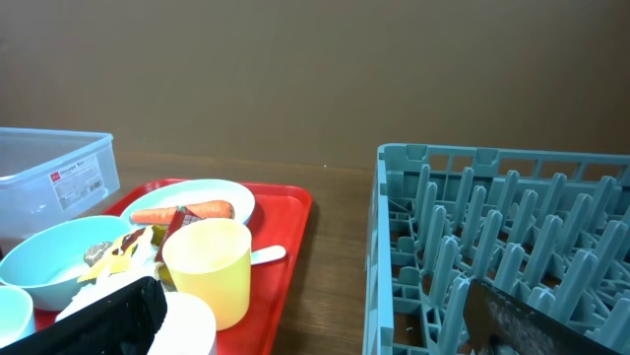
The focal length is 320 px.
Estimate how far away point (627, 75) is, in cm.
47.7
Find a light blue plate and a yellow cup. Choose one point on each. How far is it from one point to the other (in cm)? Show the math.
Light blue plate: at (193, 191), depth ~ 52.6 cm
Yellow cup: at (207, 251), depth ~ 31.5 cm
Difference in the image plane ~ 10.4 cm
Depth difference = 52.6 - 31.5 = 21.1 cm
Distance = sqrt(difference in the image plane**2 + depth difference**2) = sqrt(10.4**2 + 21.1**2) = 23.5 cm
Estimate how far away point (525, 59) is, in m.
0.496
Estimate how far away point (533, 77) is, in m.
0.505
